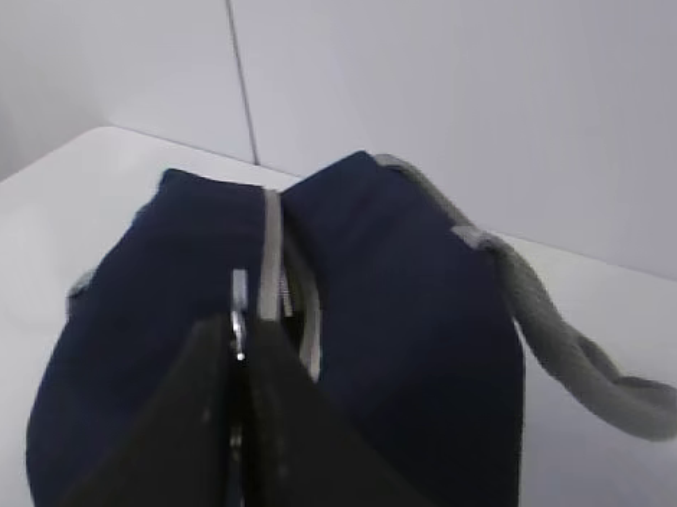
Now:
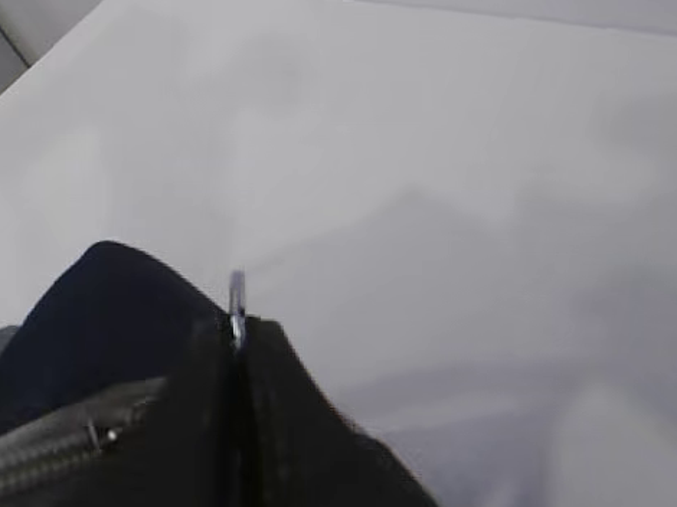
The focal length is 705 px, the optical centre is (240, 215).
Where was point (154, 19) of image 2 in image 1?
[118, 160]
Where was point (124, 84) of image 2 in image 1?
[86, 206]
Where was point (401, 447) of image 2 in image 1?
hidden
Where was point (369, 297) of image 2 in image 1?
hidden
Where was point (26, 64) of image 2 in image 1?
out of view
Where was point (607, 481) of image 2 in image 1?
out of view
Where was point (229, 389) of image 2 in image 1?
on the gripper
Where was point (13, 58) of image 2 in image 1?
out of view
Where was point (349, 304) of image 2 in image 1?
hidden
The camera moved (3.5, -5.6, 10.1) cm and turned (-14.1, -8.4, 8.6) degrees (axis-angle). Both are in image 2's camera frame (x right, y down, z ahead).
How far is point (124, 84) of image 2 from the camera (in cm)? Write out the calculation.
Same point in image 1: (86, 206)
Lens distortion: small
With the camera's turn undone = (86, 206) rotated by (14.1, 8.4, -8.6) degrees = (176, 47)
Parallax in x = 176 − 124 = 52 px
Pixels from centre = 176 − 240 = -64 px
Depth = (focal length × move right − pixels from centre × move ahead) / parallax = (705 × 3.5 − (-64) × 10.1) / 52 = (2467.5 − (-646.4)) / 52 = 3113.9 / 52 = 59.9 cm
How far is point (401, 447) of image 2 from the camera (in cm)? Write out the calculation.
Same point in image 1: hidden, so can't triangulate
Depth ≈ 32.3 cm
